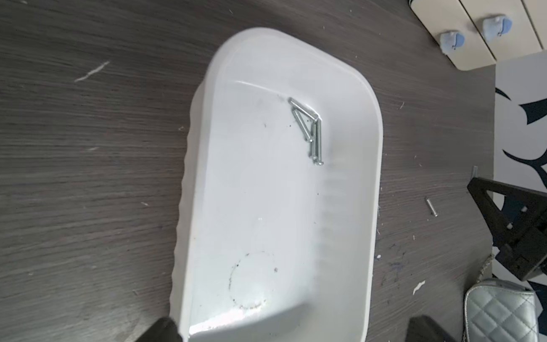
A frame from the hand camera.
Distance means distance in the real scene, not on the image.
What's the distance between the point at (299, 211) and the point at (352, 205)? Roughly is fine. My estimate is 5 cm.
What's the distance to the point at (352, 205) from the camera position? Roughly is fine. Around 26 cm.
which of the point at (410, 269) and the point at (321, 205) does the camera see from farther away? The point at (410, 269) is more distant.
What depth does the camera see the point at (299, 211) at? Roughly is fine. About 27 cm.
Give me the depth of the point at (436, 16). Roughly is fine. Depth: 38 cm.
